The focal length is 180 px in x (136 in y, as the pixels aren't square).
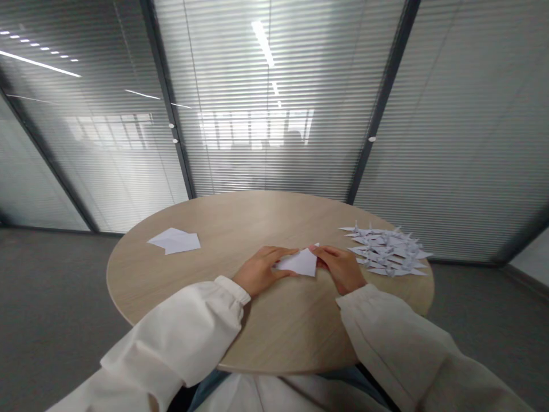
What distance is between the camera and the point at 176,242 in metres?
0.485

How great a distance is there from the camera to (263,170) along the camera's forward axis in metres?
2.487

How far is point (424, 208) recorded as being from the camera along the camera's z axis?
1.308m

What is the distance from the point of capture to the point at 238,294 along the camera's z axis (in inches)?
10.81

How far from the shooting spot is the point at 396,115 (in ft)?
3.222

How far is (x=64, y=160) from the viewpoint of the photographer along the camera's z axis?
126.8cm

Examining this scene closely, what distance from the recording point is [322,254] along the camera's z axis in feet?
1.160

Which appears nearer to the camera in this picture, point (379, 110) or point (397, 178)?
point (379, 110)

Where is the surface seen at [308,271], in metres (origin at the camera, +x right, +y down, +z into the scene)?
(0.062, 0.162, 0.351)

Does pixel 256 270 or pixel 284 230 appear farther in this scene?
pixel 284 230

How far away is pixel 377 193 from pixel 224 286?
1.231 m

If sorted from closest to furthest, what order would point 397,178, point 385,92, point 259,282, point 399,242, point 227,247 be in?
1. point 259,282
2. point 227,247
3. point 399,242
4. point 385,92
5. point 397,178

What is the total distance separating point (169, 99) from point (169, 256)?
113.1 centimetres

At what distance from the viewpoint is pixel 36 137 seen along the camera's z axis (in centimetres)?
117.0

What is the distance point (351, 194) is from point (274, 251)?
3.402 ft

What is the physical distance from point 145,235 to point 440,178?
1.604 m

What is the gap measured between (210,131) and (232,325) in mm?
8932

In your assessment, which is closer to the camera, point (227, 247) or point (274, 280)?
point (274, 280)

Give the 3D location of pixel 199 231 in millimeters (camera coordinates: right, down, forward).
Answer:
(-236, 104, 544)

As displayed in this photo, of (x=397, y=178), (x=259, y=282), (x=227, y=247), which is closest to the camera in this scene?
(x=259, y=282)

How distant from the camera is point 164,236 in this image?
50.9 cm

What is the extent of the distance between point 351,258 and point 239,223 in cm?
36.6

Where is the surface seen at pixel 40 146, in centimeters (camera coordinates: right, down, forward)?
(-175.4, -59.6, 117.8)
